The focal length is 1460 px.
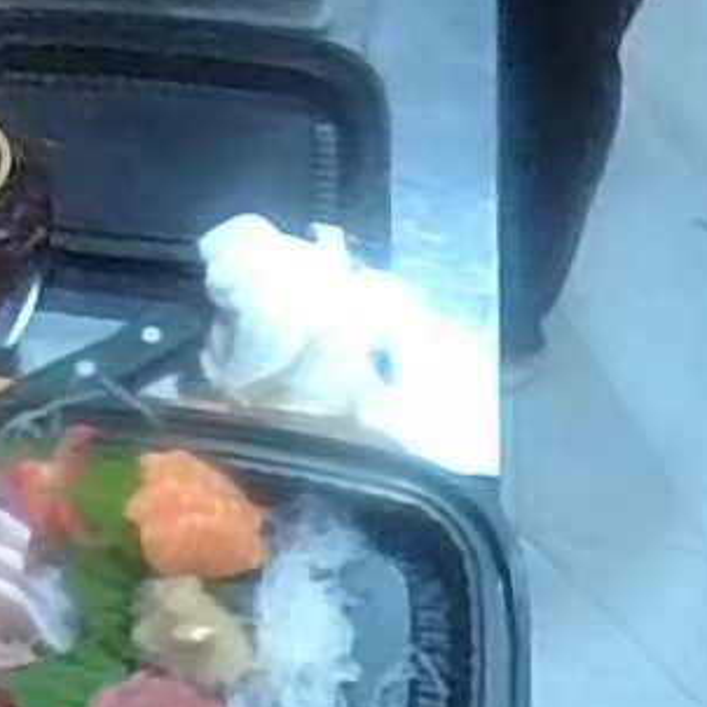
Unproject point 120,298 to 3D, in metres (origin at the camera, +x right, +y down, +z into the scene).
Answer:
(-0.111, -0.026, 0.688)

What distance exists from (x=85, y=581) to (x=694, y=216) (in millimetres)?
1453

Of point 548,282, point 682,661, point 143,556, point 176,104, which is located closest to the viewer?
point 143,556

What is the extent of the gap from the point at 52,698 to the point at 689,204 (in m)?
1.487

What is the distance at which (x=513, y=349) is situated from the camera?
172.3 cm

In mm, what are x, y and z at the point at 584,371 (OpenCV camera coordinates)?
(272, 20, 1744)

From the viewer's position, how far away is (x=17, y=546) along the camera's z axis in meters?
0.530

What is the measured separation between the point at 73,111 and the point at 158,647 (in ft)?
1.120

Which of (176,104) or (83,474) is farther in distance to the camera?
(176,104)

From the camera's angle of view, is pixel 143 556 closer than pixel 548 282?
Yes

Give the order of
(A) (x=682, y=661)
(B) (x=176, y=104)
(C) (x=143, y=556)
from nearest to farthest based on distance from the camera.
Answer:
1. (C) (x=143, y=556)
2. (B) (x=176, y=104)
3. (A) (x=682, y=661)

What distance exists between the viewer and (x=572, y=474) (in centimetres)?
166.1

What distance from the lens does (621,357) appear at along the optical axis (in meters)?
1.762

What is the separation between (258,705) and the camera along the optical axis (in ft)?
1.703

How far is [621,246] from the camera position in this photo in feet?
5.962

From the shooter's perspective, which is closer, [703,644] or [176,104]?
[176,104]

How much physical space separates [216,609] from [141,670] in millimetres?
41

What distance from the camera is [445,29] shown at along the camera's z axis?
0.896 metres

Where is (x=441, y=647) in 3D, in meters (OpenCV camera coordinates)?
(0.032, 0.109, 0.554)

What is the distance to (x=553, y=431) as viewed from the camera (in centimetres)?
168.6

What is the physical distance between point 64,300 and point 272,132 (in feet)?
0.516

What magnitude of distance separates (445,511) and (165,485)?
109 millimetres

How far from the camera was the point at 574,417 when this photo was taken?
67.06 inches
